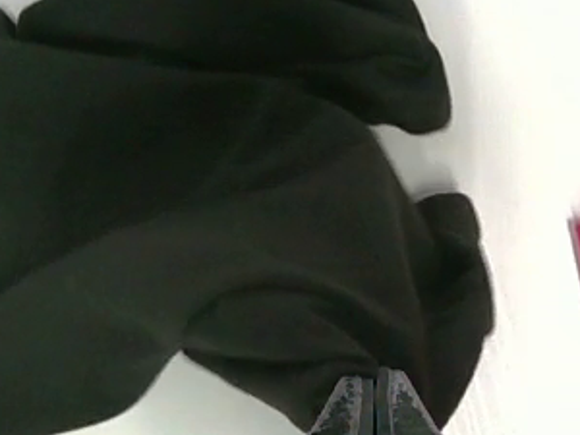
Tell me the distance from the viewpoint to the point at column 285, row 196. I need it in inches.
10.5 in

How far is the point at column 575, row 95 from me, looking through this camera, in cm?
29.9 cm

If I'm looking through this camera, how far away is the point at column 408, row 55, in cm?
29.4 cm

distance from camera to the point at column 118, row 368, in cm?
32.1 cm

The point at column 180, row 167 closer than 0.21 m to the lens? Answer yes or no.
No

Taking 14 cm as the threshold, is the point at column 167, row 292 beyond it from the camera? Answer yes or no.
Yes

